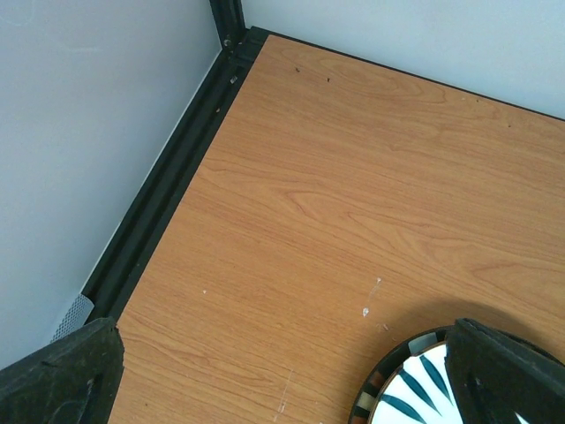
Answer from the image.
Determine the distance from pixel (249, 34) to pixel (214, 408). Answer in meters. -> 0.453 m
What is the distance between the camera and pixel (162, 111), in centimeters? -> 42.2 cm
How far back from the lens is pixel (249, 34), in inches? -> 18.6 in
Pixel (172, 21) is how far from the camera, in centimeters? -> 37.8 cm
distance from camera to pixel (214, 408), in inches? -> 12.3 in
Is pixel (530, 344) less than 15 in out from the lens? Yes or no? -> Yes
